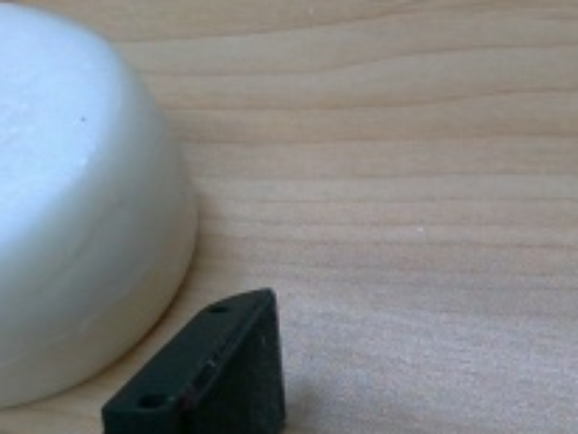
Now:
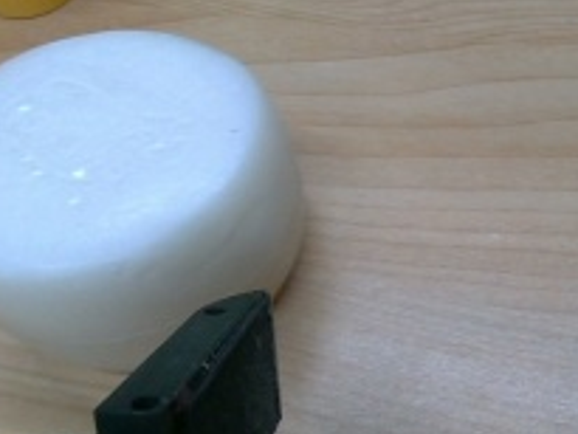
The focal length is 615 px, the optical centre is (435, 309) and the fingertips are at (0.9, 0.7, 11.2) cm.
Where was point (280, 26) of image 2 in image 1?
out of view
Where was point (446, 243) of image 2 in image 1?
[364, 240]
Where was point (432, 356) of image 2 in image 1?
[348, 372]
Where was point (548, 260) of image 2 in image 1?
[478, 254]
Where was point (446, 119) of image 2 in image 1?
[365, 98]
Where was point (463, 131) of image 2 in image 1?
[384, 110]
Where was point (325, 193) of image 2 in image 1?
[226, 186]
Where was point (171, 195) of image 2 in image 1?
[1, 201]
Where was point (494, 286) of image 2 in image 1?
[418, 286]
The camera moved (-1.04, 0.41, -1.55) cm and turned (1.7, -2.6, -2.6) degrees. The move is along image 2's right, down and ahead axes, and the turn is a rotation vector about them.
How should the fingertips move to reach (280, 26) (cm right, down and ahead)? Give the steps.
Match in image 1: out of view, so can't triangulate
Estimated depth ~ 17.9 cm
Right of the camera = (x - centre x) * depth / focal length = (280 - 435) * 17.9 / 615 = -4.5 cm
Down from the camera = (y - centre y) * depth / focal length = (26 - 309) * 17.9 / 615 = -8.2 cm
From the fingertips = (right, down, depth) - fingertips = (-4.5, -8.2, 17.9) - (0.9, 0.7, 11.2) = (-5.4, -8.9, 6.7) cm
Between the fingers? no
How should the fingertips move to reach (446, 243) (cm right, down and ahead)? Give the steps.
Match in image 1: (364, 240)
Lens distortion: small
With the camera's turn undone = (364, 240) rotated by (-1.7, 2.6, 2.6) degrees = (395, 256)
Shift in x = 395 - 446 = -51 px
Pixels from centre = 395 - 435 = -40 px
Depth = (focal length * move right - pixels from centre * move ahead) / shift = (615 * (-1.04) - (-40) * (-1.55)) / (-51) = (-639.6 - 62) / (-51) = -701.6 / (-51) = 13.8 cm
Right of the camera = (x - centre x) * depth / focal length = (446 - 435) * 13.8 / 615 = 0.2 cm
Down from the camera = (y - centre y) * depth / focal length = (243 - 309) * 13.8 / 615 = -1.5 cm
From the fingertips = (right, down, depth) - fingertips = (0.2, -1.5, 13.8) - (0.9, 0.7, 11.2) = (-0.7, -2.2, 2.6) cm
Between the fingers? no
